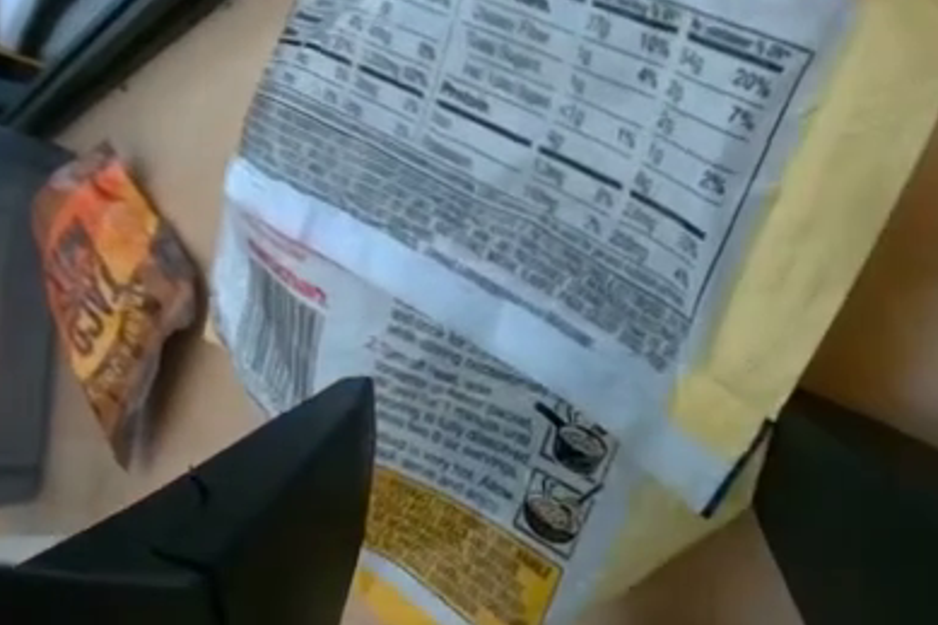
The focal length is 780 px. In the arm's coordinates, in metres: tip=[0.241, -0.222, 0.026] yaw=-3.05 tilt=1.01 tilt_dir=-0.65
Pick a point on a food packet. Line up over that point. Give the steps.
Food packet: pixel (546, 247)
Where the gripper would land: (554, 405)
Gap right in the image ≈ 0.009 m
Gap up in the image ≈ 0.020 m
Image right, in the arm's axes = (cos(yaw), sin(yaw)) = (cos(-3.05), sin(-3.05)) = (-0.996, -0.091)
Image up, in the arm's axes = (-sin(yaw), cos(yaw)) = (0.091, -0.996)
Move = gap right × image right + gap up × image up = 0.009 × (-0.996, -0.091) + 0.020 × (0.091, -0.996) = (-0.007, -0.021) m
Goal = tip + move = (0.241, -0.222) + (-0.007, -0.021) = (0.234, -0.243) m
Distance to move = √((-0.007)² + (-0.021)²) = 0.022 m
Lined up before the move (within 0.02 m)? 0.022 ≥ 0.02, so no
